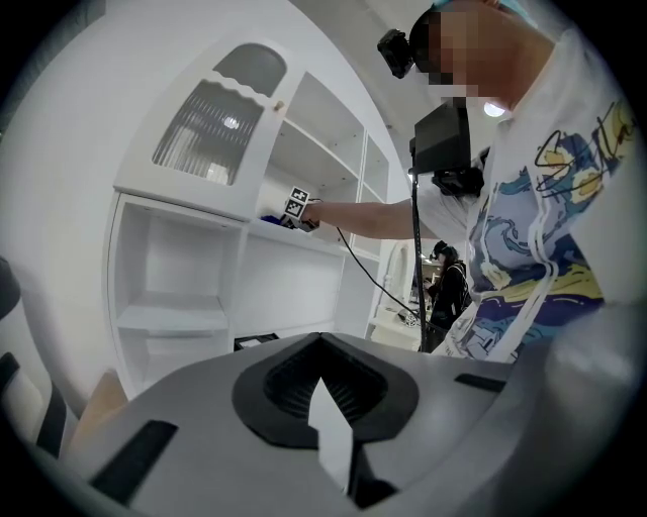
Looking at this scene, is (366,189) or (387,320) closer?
(366,189)

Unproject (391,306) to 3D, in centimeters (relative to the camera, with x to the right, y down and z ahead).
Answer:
(75.7, 51.8, 151.4)

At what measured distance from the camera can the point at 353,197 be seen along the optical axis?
612mm

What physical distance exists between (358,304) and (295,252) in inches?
18.62

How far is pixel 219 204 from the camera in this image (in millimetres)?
265

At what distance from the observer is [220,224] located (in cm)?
30.4

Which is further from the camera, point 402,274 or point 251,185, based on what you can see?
point 402,274

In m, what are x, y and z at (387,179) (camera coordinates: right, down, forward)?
(0.399, -0.476, 0.814)

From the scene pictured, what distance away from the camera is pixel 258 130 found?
11.36 inches

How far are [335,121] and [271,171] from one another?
416 mm

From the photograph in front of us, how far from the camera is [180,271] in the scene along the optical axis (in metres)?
0.389

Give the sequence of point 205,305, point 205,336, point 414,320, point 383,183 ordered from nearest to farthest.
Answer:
1. point 205,305
2. point 205,336
3. point 383,183
4. point 414,320

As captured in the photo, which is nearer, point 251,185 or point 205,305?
point 251,185

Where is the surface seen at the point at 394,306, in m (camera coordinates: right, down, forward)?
(0.808, 0.531, 1.542)

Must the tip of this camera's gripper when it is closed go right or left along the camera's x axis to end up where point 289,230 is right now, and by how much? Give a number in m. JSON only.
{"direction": "left", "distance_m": 0.096}

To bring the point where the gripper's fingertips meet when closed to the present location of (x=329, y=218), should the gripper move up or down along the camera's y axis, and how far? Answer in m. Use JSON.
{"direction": "up", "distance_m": 0.185}

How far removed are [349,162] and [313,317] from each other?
837 millimetres

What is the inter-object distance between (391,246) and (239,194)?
153.5 centimetres

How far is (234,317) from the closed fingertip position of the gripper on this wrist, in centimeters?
31.2

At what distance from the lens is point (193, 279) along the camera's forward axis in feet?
1.375

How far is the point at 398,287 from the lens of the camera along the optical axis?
1747mm

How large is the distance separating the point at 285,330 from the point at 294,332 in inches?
2.42

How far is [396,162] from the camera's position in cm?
154.5

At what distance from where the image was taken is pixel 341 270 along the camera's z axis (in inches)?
37.70

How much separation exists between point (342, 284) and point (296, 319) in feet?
1.188

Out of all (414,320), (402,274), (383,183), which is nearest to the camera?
(383,183)

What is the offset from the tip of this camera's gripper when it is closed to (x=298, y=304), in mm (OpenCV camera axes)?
(-122, 181, 640)
